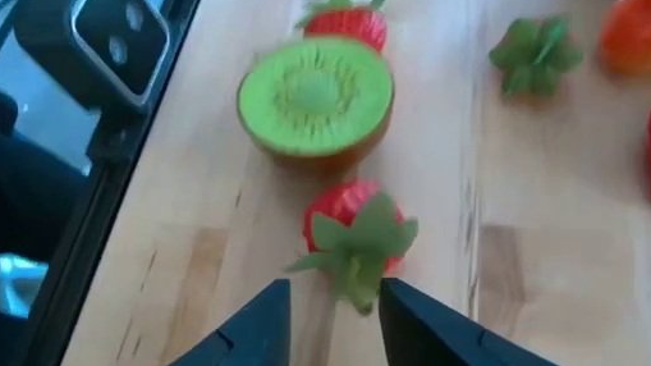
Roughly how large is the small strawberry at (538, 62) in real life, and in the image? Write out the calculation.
True size ≈ 2.9 cm
Endpoints: (521, 19), (551, 95)
Size in the image = sqrt((551 - 521)^2 + (95 - 19)^2) = 82 px
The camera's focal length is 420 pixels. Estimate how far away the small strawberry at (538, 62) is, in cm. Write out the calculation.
Distance from the camera = focal length * true size / size in the image = 420 * 2.9 / 82 = 14.9 cm
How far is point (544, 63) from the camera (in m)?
0.14
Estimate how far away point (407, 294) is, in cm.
9.2
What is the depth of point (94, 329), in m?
0.15
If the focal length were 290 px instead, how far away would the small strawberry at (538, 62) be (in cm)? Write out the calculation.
Distance from the camera = focal length * true size / size in the image = 290 * 2.9 / 82 = 10.3 cm
